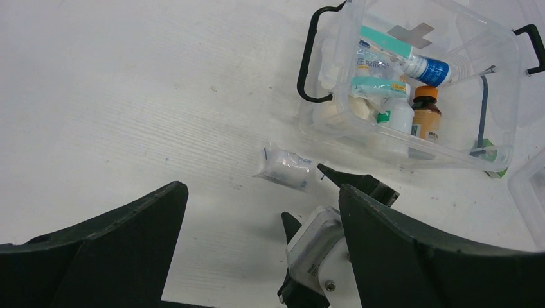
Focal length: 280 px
Q1. Using depth, how far is the surface at (196, 179) from the surface at (361, 251), in centimetres?
A1. approx. 23.8 centimeters

Q2. distance the surface at (316, 128) and the surface at (307, 208)
In centimetres, please.
A2. approx. 10.2 centimeters

Q3. How far is the surface at (196, 179) from me, looking through this camera, in centimetres?
A3. approx. 31.7 centimeters

Q4. What's the camera depth reading for the surface at (307, 208), in centimetres?
A4. approx. 35.3 centimeters

Q5. Depth reading at the surface at (385, 90), in centimetres?
A5. approx. 31.4 centimeters

Q6. What's the z-distance of the surface at (316, 128) from the camera, in centimetres?
A6. approx. 35.2 centimeters

Q7. Say the depth of the surface at (361, 251). In centimetres, please.
A7. approx. 11.2 centimeters

Q8. Depth of the surface at (227, 200) from the viewer, in centimetres?
A8. approx. 32.5 centimeters

